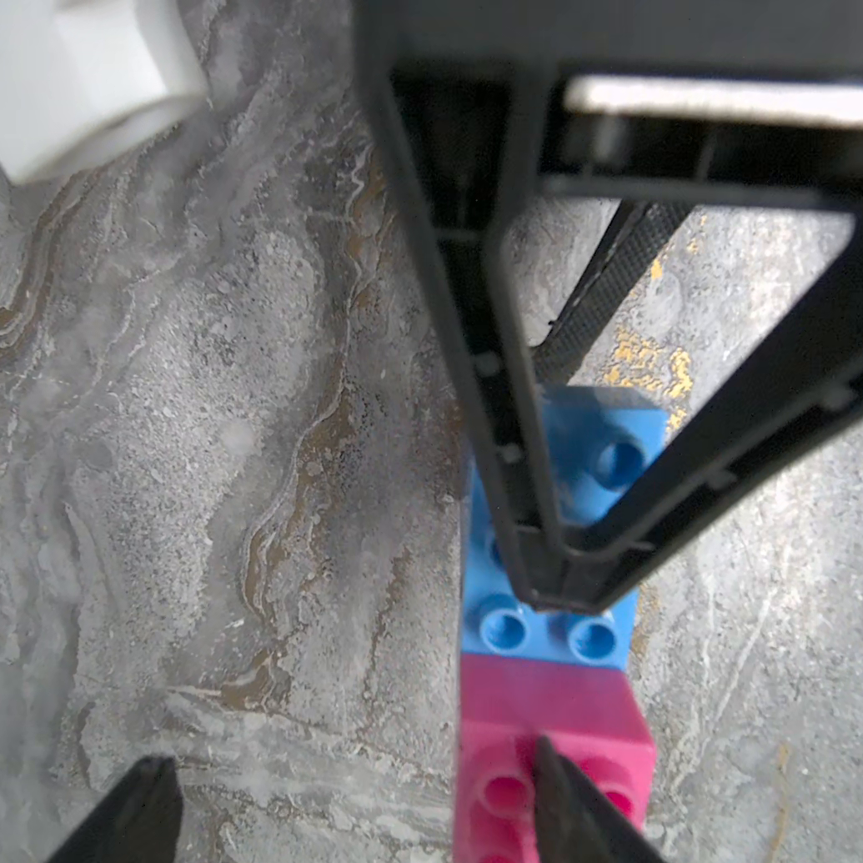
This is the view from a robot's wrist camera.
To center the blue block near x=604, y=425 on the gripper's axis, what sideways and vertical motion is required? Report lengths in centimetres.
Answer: 4.3 centimetres to the right, 5.1 centimetres up
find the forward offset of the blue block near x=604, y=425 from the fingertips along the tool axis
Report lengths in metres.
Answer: 0.028 metres
